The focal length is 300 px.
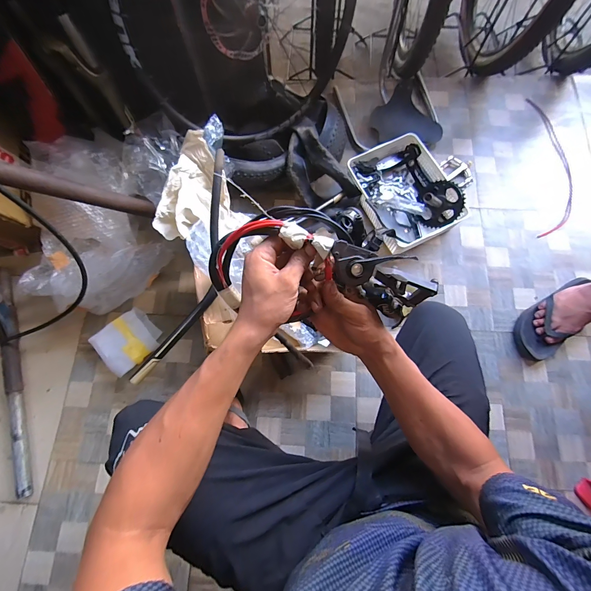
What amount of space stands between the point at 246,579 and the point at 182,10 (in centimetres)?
106.4

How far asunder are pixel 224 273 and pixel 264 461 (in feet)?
0.919

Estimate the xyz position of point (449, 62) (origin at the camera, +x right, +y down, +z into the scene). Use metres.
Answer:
(0.681, -1.032, 1.313)

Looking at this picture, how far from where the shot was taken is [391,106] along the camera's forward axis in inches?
40.07

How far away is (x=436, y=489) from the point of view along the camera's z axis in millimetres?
440

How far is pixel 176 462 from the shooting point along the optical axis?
29.5cm

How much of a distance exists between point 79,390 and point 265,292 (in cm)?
79.0

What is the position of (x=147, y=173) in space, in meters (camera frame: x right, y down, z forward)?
(-0.397, -0.328, 0.793)

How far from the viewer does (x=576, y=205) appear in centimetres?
95.0

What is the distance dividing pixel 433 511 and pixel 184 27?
1081 millimetres

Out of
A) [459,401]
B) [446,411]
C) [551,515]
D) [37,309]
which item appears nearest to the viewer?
[551,515]

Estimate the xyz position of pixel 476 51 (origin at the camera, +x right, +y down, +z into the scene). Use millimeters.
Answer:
(659, -888, 1079)

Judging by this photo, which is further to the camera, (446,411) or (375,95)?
(375,95)

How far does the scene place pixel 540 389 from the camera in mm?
813

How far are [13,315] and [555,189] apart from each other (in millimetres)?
1733

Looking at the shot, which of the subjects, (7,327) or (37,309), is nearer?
(7,327)

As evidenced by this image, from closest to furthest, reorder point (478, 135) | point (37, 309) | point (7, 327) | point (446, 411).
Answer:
point (446, 411)
point (7, 327)
point (37, 309)
point (478, 135)

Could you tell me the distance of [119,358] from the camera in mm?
796

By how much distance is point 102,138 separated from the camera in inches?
35.18

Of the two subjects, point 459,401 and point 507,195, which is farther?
point 507,195

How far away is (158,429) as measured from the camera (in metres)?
0.298

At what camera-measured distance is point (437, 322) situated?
0.585m

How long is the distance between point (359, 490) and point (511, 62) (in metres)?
1.294
